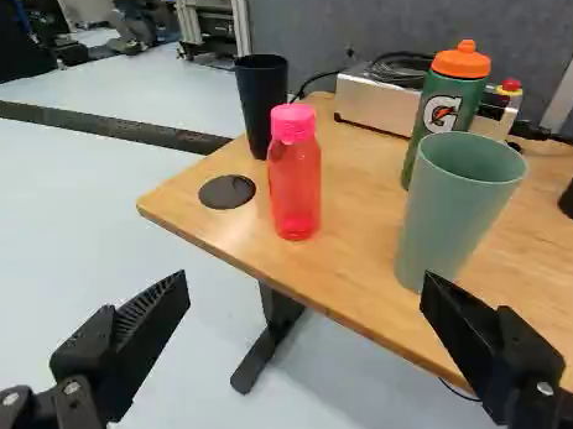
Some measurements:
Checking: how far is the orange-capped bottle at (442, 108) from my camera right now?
approx. 37 cm
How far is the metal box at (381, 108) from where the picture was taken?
approx. 59 cm
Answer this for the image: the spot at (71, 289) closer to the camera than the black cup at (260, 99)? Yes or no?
no
